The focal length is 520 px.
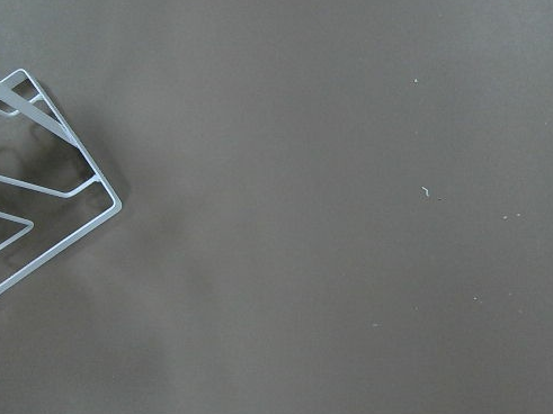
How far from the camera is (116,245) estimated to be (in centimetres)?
38.9

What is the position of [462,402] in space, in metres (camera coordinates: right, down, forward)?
(0.130, 0.136, 0.362)

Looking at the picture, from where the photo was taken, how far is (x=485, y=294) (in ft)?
1.22

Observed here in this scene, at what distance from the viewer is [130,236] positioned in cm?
39.0

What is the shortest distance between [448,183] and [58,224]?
0.955 ft

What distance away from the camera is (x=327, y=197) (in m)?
0.39

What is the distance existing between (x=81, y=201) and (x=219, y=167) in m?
0.10

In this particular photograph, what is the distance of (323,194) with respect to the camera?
390 millimetres

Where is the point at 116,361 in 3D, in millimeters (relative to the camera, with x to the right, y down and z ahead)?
(-113, 110, 376)

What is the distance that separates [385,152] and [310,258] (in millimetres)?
98

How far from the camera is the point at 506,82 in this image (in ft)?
1.31

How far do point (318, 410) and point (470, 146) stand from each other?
0.730 ft

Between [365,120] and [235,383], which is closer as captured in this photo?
[235,383]

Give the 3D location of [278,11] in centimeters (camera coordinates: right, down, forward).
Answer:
(0.2, -15.5, 41.5)

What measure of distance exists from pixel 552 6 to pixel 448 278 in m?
0.23

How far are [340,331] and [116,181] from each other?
199 mm

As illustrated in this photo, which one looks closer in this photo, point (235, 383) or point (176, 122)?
point (235, 383)

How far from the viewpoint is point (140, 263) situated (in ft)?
1.27

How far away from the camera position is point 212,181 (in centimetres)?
39.4

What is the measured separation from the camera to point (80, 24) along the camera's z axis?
1.376 ft
